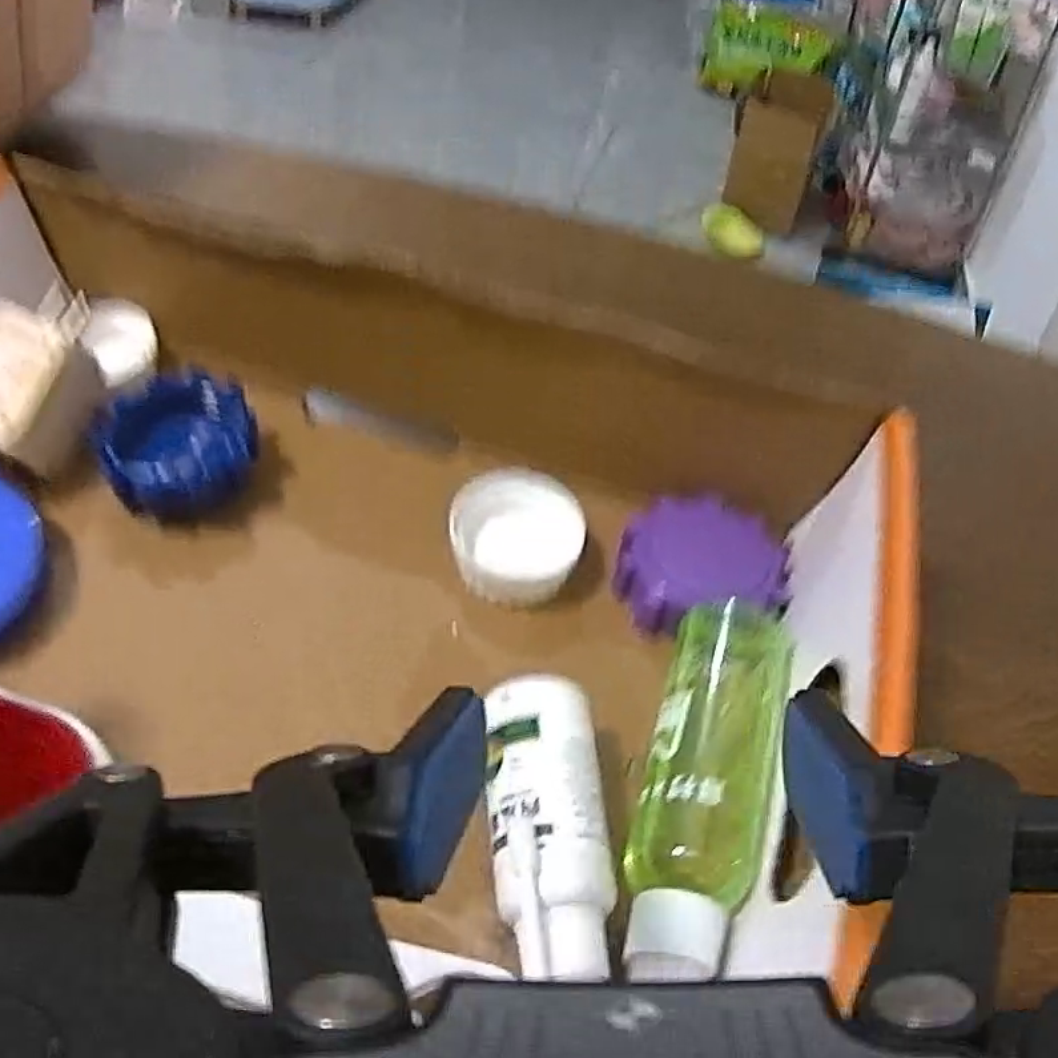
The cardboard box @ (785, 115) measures 165 millimeters across.
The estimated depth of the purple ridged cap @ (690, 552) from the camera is 307 millimeters.
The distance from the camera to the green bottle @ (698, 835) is 227 millimeters.
